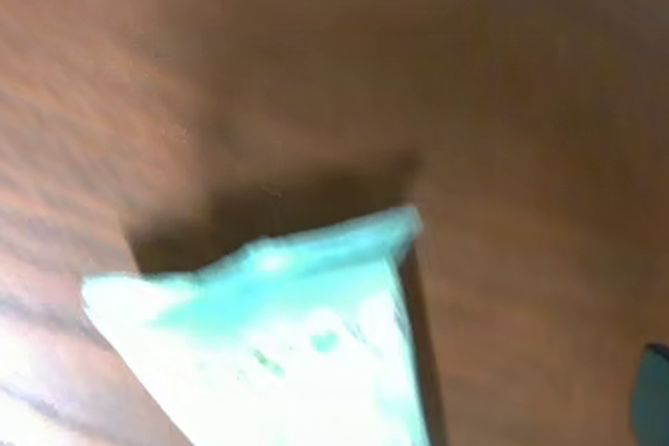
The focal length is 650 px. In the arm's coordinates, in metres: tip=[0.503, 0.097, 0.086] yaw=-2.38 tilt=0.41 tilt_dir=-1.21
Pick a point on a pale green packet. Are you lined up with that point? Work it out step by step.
Pale green packet: pixel (266, 344)
Where the gripper would land: (230, 298)
Offset right in the image ≈ 0.009 m
Offset up in the image ≈ -0.013 m
Image right, in the arm's axes = (cos(yaw), sin(yaw)) = (cos(-2.38), sin(-2.38)) = (-0.724, -0.690)
Image up, in the arm's axes = (-sin(yaw), cos(yaw)) = (0.690, -0.724)
Move = offset right × image right + offset up × image up = 0.009 × (-0.724, -0.690) + (-0.013) × (0.690, -0.724) = (-0.015, 0.003) m
New position = tip + move = (0.503, 0.097) + (-0.015, 0.003) = (0.488, 0.100) m
Distance to move = √((-0.015)² + 0.003²) = 0.015 m
Lined up (within 0.02 m)? 0.015 < 0.02, so yes
